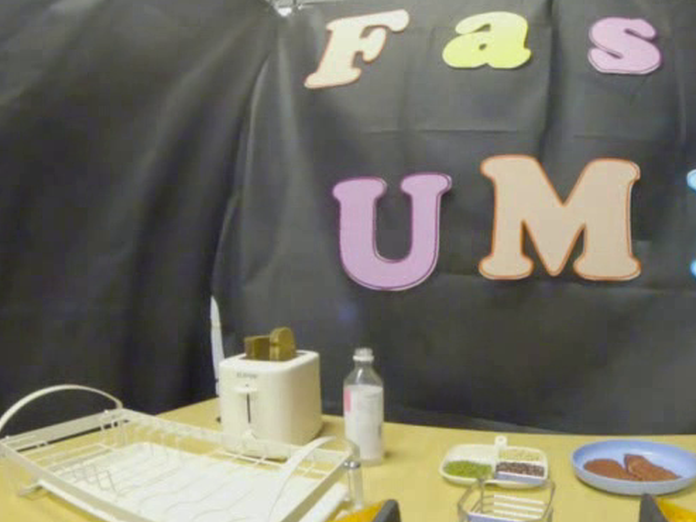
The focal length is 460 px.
Input: How far does the camera sit from pixel x=311, y=233?
a. 83.8 cm
b. 118.9 cm
Output: b. 118.9 cm
Input: which of pixel x=504, y=188 and pixel x=623, y=409 does the camera see from farther away
a. pixel x=504, y=188
b. pixel x=623, y=409
Output: a. pixel x=504, y=188
Input: How far into the scene is pixel x=647, y=50, counting from the camera?
a. 148.1 cm
b. 88.1 cm
Output: b. 88.1 cm
Input: What's the z-distance of pixel x=403, y=141 from the camera?
a. 187.0 cm
b. 41.0 cm
c. 112.7 cm
d. 68.0 cm
Output: c. 112.7 cm
Input: Let me know the depth of pixel x=226, y=306.
a. 124.4 cm
b. 77.9 cm
c. 198.5 cm
d. 48.8 cm
Output: a. 124.4 cm
Input: Where along the depth axis is pixel x=277, y=284, counting from the camera?
a. 120.3 cm
b. 76.6 cm
Output: a. 120.3 cm
Input: Can you measure pixel x=277, y=284 to pixel x=623, y=409?
a. 133.0 cm
b. 90.0 cm
Output: b. 90.0 cm
